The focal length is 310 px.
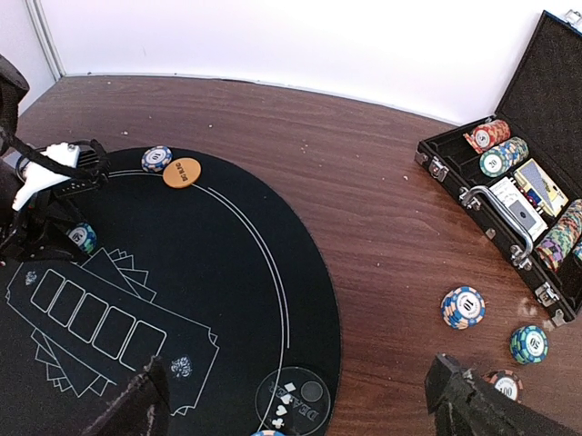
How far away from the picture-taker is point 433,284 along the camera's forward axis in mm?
289

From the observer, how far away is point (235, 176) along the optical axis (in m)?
0.362

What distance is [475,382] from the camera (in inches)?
2.65

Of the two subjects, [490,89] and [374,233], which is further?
[490,89]

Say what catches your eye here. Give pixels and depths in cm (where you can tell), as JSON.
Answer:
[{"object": "open black case", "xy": [536, 182], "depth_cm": 35.1}, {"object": "clear dealer disc", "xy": [293, 401]}]

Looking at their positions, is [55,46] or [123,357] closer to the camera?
[123,357]

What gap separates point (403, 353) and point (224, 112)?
1.317ft

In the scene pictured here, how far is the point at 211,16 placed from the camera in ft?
1.435

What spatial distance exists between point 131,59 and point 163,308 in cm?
54.8

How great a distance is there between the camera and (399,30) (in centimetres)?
38.9

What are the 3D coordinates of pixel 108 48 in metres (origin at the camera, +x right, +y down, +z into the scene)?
(-0.408, -0.365, 0.520)

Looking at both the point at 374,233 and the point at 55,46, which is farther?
the point at 55,46

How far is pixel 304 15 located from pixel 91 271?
0.456m

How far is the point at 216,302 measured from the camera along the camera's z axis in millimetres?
270

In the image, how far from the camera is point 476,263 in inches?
12.00

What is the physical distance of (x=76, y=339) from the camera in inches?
9.11

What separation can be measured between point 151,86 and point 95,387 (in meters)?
0.497

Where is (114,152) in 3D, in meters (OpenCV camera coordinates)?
(-0.260, -0.091, 0.385)
